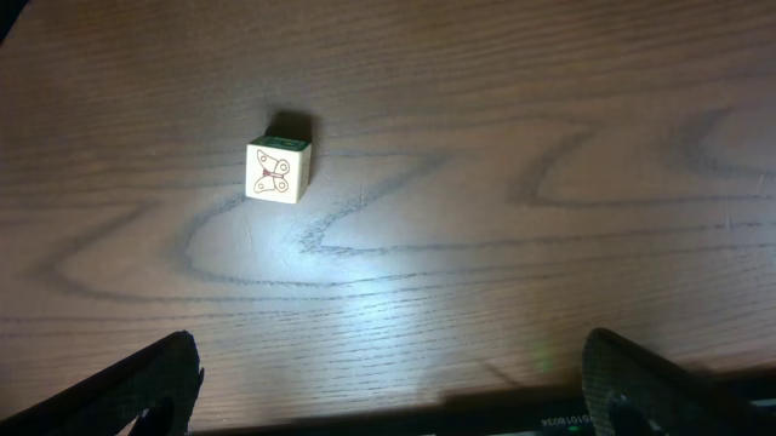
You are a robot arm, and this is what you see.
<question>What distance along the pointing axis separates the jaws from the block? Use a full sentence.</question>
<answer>For the fingertips to be even with the block, the arm must advance 0.134 m.</answer>
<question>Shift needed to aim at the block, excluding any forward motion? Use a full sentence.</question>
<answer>To face the block head-on, the hand should translate 0.057 m to the left and 0.013 m up.</answer>
